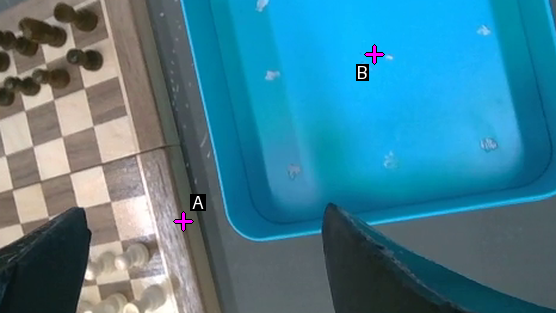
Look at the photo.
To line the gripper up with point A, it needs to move 2cm left.
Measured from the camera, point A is 33cm away.
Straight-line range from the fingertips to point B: 20cm.
